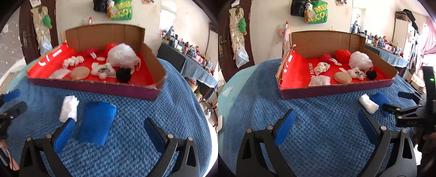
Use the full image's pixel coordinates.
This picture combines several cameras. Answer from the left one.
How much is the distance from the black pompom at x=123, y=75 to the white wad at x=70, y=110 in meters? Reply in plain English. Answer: Somewhere around 0.131 m.
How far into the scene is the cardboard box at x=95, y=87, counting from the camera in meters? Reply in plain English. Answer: I'd say 0.149 m.
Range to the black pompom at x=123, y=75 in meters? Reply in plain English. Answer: 0.181 m or so.
